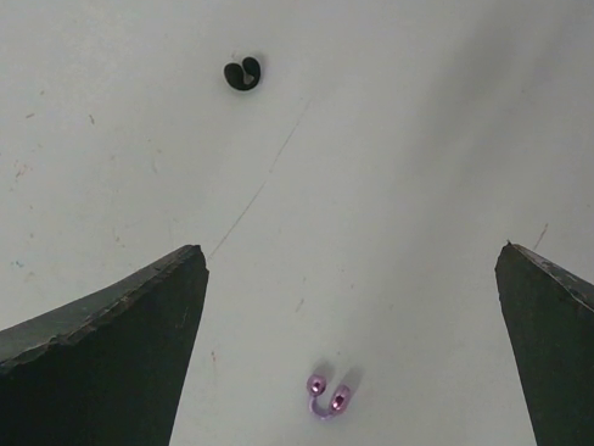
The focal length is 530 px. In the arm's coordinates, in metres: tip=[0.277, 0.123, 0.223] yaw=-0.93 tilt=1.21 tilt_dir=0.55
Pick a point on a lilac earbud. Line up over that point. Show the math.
Lilac earbud: at (317, 382)
Spot straight below the gripper: (277, 319)
Gap right in the image ≈ 0.027 m
Gap up in the image ≈ -0.039 m
Image right, in the arm's axes = (cos(yaw), sin(yaw)) = (cos(-0.93), sin(-0.93)) = (0.598, -0.802)
Image up, in the arm's axes = (-sin(yaw), cos(yaw)) = (0.802, 0.598)
Move = gap right · image right + gap up · image up = 0.027 · (0.598, -0.802) + (-0.039) · (0.802, 0.598) = (-0.015, -0.045) m
Target = tip + move = (0.277, 0.123) + (-0.015, -0.045) = (0.262, 0.078) m
Distance to move = √((-0.015)² + (-0.045)²) = 0.047 m
Lined up already (within 0.02 m)? 0.047 ≥ 0.02, so no
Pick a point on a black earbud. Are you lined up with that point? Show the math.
Black earbud: at (242, 72)
Spot straight below the gripper: (277, 319)
Gap right in the image ≈ -0.034 m
Gap up in the image ≈ 0.172 m
Image right, in the arm's axes = (cos(yaw), sin(yaw)) = (cos(-0.93), sin(-0.93)) = (0.598, -0.802)
Image up, in the arm's axes = (-sin(yaw), cos(yaw)) = (0.802, 0.598)
Move = gap right · image right + gap up · image up = -0.034 · (0.598, -0.802) + 0.172 · (0.802, 0.598) = (0.118, 0.130) m
Target = tip + move = (0.277, 0.123) + (0.118, 0.130) = (0.395, 0.253) m
Distance to move = √(0.118² + 0.130²) = 0.176 m
Lined up (within 0.02 m)? 0.176 ≥ 0.02, so no
